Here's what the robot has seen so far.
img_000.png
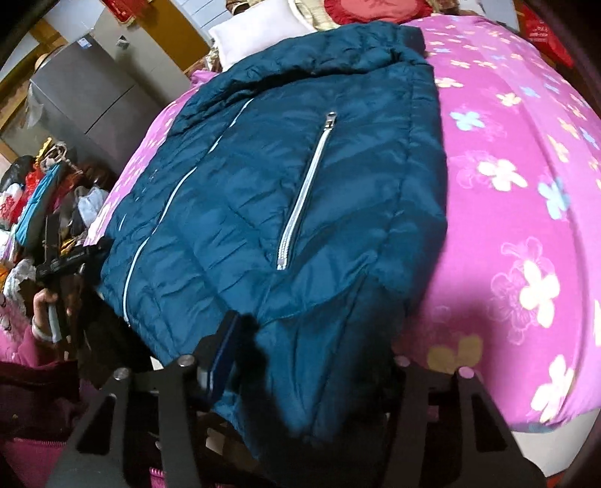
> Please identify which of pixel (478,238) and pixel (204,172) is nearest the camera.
Pixel (478,238) is nearer.
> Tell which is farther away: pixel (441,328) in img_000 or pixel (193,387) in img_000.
That's pixel (441,328) in img_000.
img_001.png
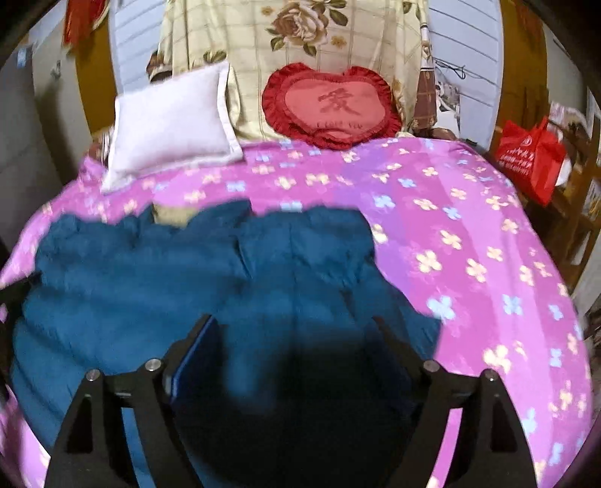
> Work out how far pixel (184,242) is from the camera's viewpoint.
I'd say 18.9 cm.
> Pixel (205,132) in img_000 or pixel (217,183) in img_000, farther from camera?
Pixel (205,132) in img_000 lies farther out.
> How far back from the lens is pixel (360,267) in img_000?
Estimated at 10.8 cm.
